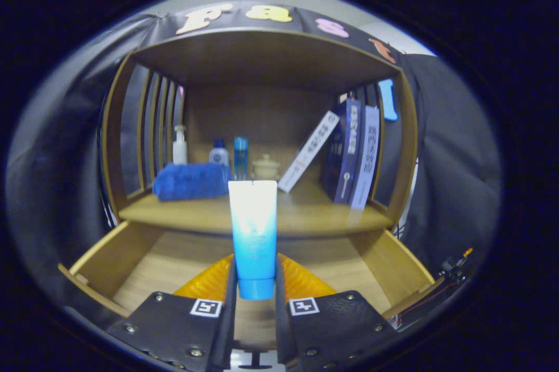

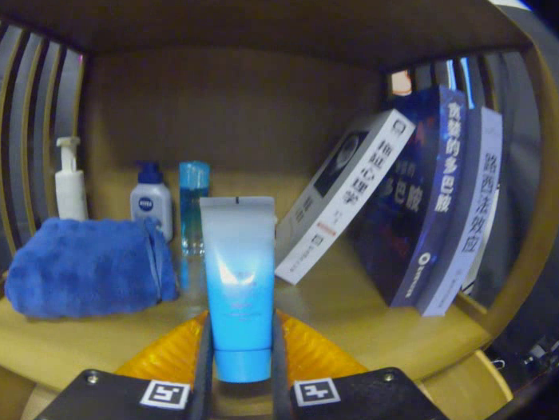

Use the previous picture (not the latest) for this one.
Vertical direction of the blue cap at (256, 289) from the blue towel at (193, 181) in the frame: down
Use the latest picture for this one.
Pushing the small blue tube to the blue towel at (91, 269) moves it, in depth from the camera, farther
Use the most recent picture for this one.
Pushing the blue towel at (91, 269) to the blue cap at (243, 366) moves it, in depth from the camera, closer
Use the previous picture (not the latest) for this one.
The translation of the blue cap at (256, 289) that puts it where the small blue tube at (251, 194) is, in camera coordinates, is 0 inches to the left, 3 inches up and 0 inches forward.
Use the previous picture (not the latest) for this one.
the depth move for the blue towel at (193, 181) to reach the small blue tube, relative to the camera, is closer
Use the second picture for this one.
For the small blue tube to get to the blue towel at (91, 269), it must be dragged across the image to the left.
